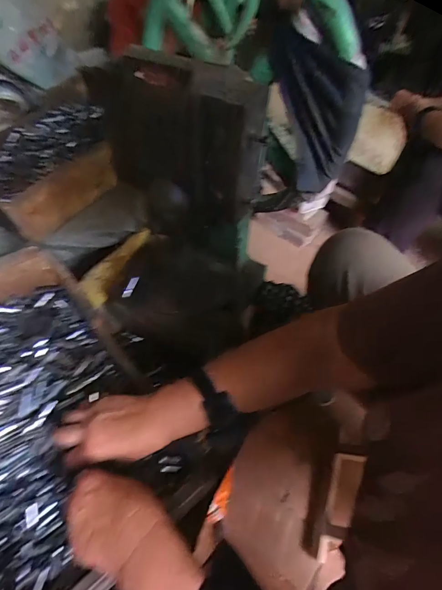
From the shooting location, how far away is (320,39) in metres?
0.39

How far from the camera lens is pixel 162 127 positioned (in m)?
0.37

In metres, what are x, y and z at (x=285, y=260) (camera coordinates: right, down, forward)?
(0.253, -0.134, 1.341)

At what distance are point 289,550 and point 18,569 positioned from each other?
541mm

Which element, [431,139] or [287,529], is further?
[431,139]

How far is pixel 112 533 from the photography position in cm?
31.0

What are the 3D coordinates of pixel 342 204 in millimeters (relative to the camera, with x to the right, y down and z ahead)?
(412, -309, 1167)

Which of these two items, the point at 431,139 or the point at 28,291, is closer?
the point at 28,291

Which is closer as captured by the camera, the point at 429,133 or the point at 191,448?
the point at 191,448

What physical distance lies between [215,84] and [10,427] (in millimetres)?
506

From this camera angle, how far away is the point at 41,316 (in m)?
0.56

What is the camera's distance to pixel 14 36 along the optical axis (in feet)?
3.95

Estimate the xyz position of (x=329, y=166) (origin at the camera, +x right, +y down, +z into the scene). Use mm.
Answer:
(152, -179, 479)

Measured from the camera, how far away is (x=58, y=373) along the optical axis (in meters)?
0.50

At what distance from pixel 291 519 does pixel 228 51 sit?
118.1cm

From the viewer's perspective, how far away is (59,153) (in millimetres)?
802

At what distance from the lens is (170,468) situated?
16.83 inches

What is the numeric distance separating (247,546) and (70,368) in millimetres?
526

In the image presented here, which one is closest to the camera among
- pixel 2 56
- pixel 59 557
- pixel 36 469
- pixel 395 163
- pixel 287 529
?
pixel 59 557

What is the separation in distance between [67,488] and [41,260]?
1.112ft

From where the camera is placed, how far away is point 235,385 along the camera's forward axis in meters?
0.41

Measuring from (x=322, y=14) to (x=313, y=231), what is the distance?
0.92m

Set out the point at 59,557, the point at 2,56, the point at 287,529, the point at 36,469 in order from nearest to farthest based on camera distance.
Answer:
the point at 59,557
the point at 36,469
the point at 287,529
the point at 2,56
